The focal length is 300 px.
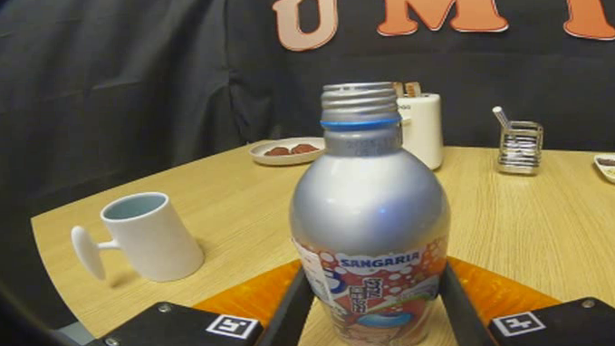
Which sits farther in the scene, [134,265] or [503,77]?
[503,77]

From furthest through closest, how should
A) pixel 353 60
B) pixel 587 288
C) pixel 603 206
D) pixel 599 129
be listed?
pixel 353 60 → pixel 599 129 → pixel 603 206 → pixel 587 288

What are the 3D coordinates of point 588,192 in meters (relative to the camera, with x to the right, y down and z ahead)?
(0.391, 0.040, 0.279)

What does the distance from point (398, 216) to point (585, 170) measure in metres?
0.518

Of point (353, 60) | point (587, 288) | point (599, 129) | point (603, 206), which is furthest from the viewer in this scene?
point (353, 60)

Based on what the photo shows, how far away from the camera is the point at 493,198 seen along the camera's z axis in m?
0.341

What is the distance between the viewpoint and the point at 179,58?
917 millimetres

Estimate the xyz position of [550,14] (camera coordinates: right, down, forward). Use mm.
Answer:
(593, -471, 457)

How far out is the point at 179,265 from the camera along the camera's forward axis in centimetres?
26.3

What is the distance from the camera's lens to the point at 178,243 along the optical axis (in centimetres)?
26.8

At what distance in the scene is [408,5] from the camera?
0.680 meters

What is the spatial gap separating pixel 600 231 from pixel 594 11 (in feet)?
2.357

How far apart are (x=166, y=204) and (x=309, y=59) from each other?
862 mm

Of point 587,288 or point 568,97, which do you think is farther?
point 568,97

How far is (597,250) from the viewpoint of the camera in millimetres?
170

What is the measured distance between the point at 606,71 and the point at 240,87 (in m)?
1.232

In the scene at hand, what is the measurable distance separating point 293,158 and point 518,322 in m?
0.601

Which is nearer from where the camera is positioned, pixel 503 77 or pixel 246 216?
pixel 246 216

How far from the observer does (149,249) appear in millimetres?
239

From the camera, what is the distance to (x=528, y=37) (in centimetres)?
52.5

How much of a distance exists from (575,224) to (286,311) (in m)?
0.324

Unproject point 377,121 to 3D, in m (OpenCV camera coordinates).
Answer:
(0.023, -0.020, 0.096)

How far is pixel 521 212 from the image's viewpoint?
287mm
